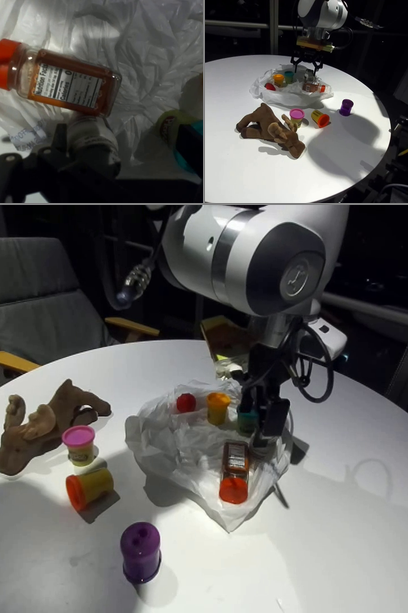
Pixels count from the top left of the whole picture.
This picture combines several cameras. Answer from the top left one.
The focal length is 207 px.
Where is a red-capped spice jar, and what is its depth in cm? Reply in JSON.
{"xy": [69, 82], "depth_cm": 16.9}
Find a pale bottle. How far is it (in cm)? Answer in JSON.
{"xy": [91, 135], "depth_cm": 15.8}
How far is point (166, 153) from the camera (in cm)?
23.6
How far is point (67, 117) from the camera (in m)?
0.195
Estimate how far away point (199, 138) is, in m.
0.132
